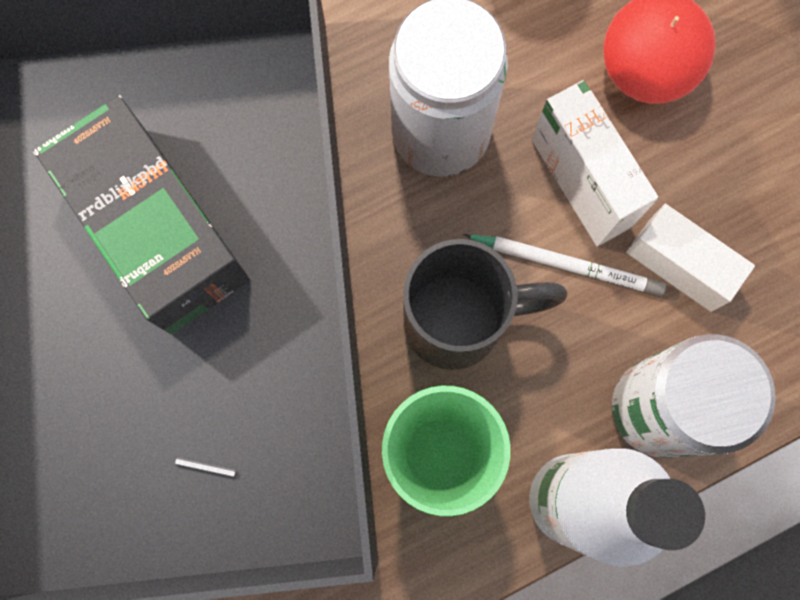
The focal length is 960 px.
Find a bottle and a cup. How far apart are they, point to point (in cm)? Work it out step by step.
Bottle: at (615, 506), depth ≈ 44.4 cm
Cup: at (446, 450), depth ≈ 63.6 cm
Offset across the image ≈ 6.9 cm
Depth offset = 63.6 - 44.4 = 19.2 cm
Distance = √(offset across the image² + depth offset²) = √(6.9² + 19.2²) = 20.4 cm
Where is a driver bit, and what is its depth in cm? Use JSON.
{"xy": [205, 467], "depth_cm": 63.1}
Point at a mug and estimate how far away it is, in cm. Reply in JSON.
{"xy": [466, 302], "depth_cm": 65.4}
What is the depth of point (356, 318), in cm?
65.6
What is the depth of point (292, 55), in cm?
68.8
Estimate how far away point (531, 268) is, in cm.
66.2
